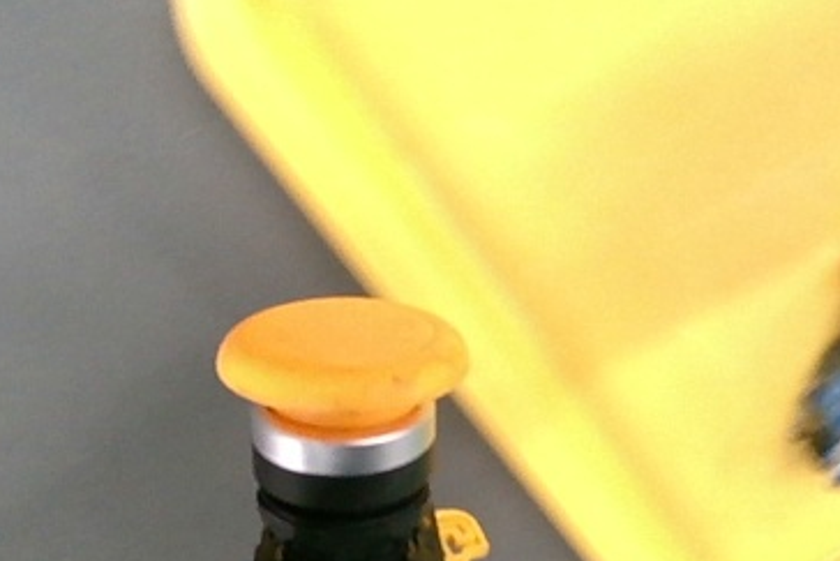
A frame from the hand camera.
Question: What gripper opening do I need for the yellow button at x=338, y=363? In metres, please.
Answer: The yellow button at x=338, y=363 has a width of 0.038 metres.

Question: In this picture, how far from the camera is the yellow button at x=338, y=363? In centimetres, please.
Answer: The depth of the yellow button at x=338, y=363 is 13.4 centimetres.

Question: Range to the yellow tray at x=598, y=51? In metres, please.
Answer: The yellow tray at x=598, y=51 has a depth from the camera of 0.249 metres.

